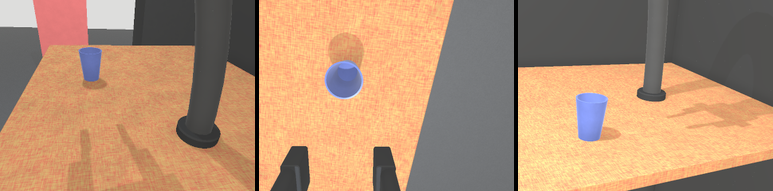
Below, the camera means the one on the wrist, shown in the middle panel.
From the tips of the fingers, how far is it to the cup? About 0.378 meters straight-line.
